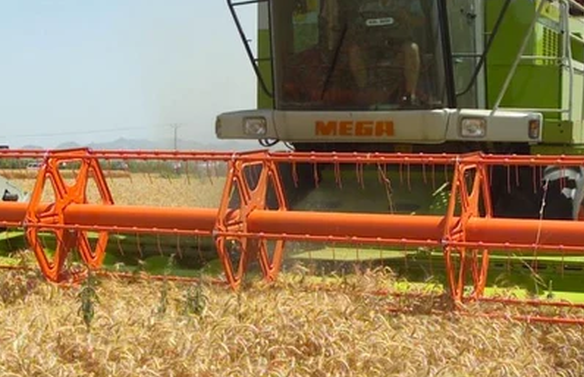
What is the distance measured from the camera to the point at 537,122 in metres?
5.53

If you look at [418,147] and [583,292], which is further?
[418,147]

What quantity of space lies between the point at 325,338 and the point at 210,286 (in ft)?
3.53

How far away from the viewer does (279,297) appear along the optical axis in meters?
4.16

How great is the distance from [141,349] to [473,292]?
1.62 m

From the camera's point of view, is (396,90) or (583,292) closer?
(583,292)

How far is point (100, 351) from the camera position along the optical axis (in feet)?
10.9

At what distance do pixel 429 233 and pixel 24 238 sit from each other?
2715 mm

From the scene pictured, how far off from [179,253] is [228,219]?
2.38 feet

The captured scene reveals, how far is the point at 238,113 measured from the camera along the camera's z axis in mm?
6085

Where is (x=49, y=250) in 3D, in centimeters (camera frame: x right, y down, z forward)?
(-133, 34, 569)

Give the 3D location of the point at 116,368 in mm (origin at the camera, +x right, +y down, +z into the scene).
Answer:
(-539, 555, 3180)

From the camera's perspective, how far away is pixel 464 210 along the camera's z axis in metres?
4.30

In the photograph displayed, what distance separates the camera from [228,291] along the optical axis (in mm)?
4450

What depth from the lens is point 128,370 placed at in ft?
10.3

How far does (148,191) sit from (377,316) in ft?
19.1

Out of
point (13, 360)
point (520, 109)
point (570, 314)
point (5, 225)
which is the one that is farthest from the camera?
point (520, 109)

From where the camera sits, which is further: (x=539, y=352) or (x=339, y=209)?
(x=339, y=209)

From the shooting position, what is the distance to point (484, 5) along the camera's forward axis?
5.90 meters

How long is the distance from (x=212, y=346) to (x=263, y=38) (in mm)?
3389

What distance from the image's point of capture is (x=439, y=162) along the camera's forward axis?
4.54 metres

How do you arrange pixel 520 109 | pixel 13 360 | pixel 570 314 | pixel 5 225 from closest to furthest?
1. pixel 13 360
2. pixel 570 314
3. pixel 5 225
4. pixel 520 109

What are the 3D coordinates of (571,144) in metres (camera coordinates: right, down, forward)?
(1.66, -0.26, 6.19)
